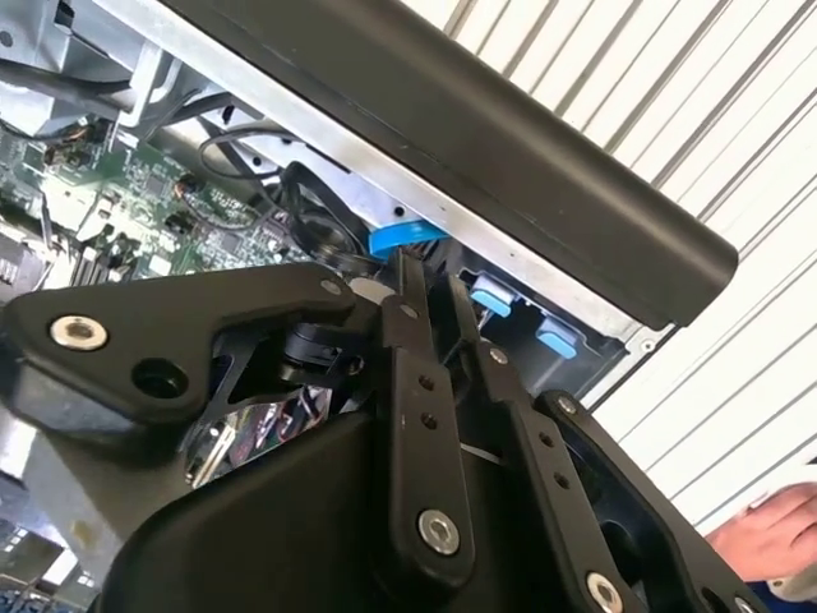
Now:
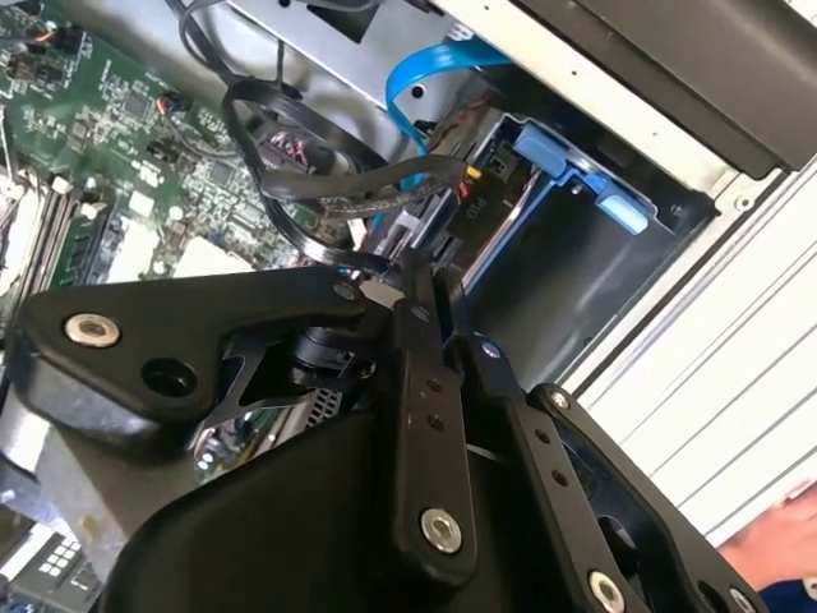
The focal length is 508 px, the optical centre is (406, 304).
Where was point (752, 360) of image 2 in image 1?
[705, 402]
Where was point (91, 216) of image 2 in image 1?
[116, 279]
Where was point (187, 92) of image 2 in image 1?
[200, 174]
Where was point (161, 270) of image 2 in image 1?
hidden
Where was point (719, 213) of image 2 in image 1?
[629, 353]
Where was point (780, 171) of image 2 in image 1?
[673, 326]
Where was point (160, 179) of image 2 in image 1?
[176, 246]
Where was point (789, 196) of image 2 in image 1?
hidden
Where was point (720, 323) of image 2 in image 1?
[677, 371]
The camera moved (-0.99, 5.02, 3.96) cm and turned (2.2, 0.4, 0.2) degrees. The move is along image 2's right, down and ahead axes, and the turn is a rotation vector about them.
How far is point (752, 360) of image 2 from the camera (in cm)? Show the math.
In image 1: (705, 402)
Lens distortion: small
Corrected for the turn = (705, 402) rotated by (-2.2, -0.4, -0.2) degrees = (703, 421)
Disparity in y = 421 - 360 = 61 px
Pixels from centre = 421 - 304 = 117 px
Depth = (focal length * move down - pixels from centre * move ahead) / disparity = (508 * 5.02 - 117 * 3.96) / 61 = (2550.16 - 463.32) / 61 = 2086.84 / 61 = 34.2 cm
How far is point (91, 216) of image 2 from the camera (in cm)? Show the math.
In image 1: (116, 279)
Lens distortion: small
Corrected for the turn = (116, 279) rotated by (-2.2, -0.4, -0.2) degrees = (112, 299)
Disparity in y = 299 - 216 = 83 px
Pixels from centre = 299 - 304 = -5 px
Depth = (focal length * move down - pixels from centre * move ahead) / disparity = (508 * 5.02 - (-5) * 3.96) / 83 = (2550.16 - (-19.8)) / 83 = 2569.96 / 83 = 31.0 cm
